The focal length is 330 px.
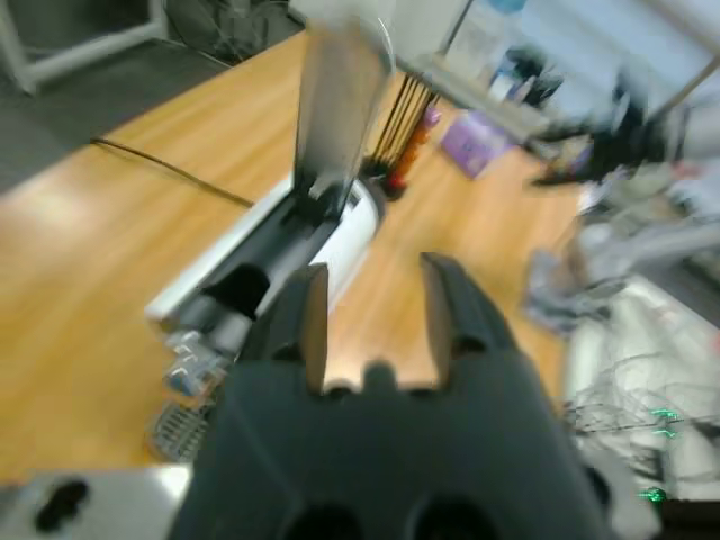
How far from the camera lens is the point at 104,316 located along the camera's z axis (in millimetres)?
383

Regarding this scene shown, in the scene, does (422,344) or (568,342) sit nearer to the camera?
(422,344)

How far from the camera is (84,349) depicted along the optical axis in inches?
14.29

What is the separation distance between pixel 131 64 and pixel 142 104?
11.25 inches

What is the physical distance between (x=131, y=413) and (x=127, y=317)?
0.11 metres

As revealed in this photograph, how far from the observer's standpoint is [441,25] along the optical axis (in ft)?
6.26

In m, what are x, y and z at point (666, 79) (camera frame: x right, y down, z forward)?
(1.733, -1.232, 1.864)

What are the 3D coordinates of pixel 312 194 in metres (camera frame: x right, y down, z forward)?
(-0.042, -0.074, 0.252)

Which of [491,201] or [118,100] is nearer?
[491,201]

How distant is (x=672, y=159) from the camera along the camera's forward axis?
14.75 inches

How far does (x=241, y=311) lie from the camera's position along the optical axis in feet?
0.76

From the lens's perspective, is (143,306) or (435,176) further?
(435,176)

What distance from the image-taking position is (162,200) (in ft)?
1.55

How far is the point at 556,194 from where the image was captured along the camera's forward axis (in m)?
0.85

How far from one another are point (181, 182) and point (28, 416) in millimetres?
341

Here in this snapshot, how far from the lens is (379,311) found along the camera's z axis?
50.9 centimetres

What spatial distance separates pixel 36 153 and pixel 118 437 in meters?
1.50

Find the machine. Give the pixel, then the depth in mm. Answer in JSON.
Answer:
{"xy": [280, 242], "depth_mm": 259}
